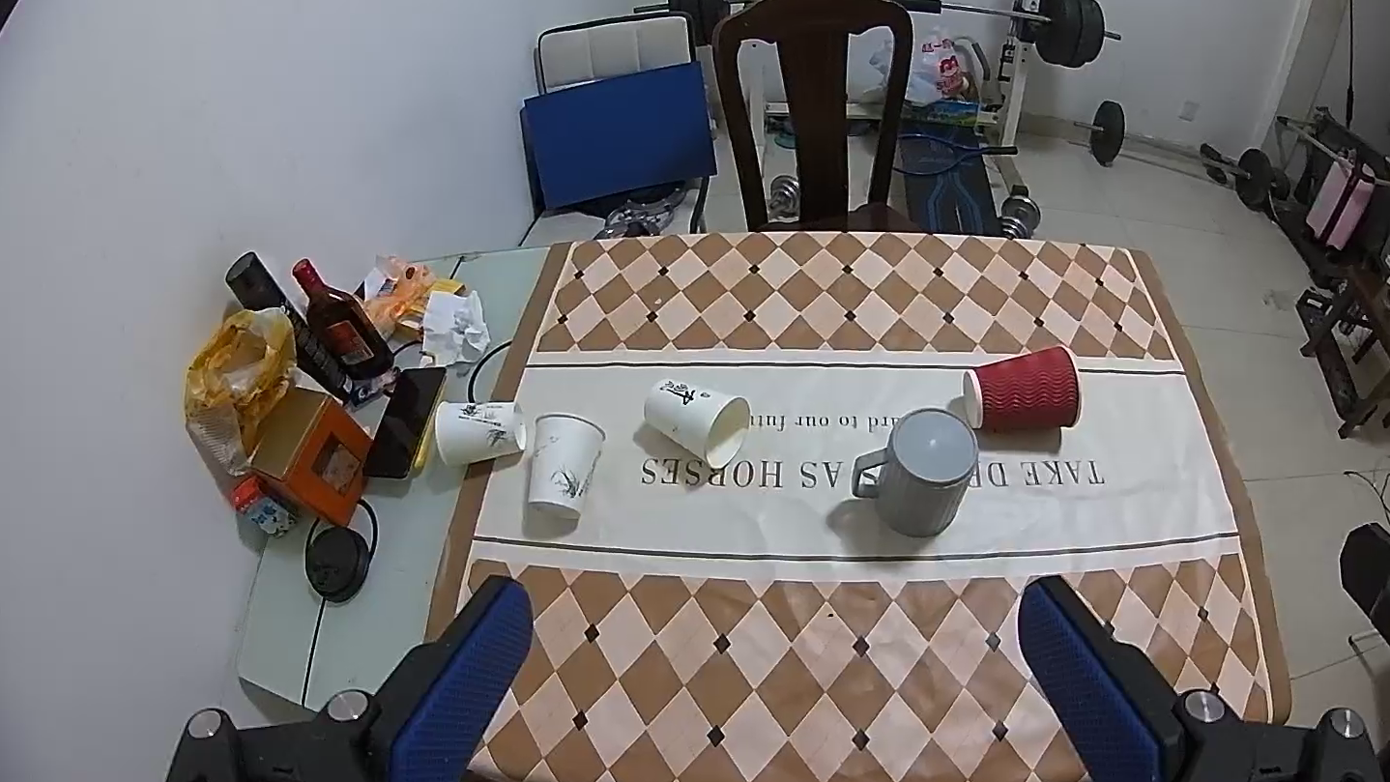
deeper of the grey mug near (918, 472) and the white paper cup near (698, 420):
white paper cup
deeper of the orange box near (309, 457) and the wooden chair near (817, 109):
wooden chair
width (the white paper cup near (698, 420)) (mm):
60
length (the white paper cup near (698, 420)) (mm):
103
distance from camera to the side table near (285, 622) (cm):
48.0
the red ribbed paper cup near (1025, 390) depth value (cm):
54.4
